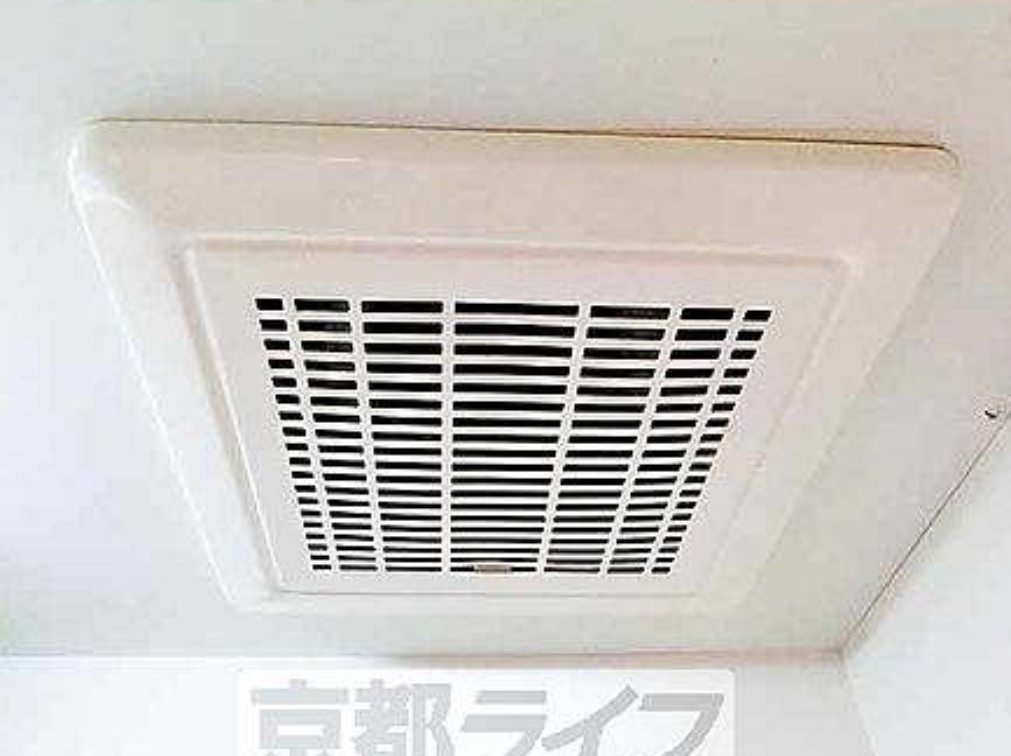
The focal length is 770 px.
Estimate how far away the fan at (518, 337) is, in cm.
43.7
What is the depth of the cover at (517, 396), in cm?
43.7
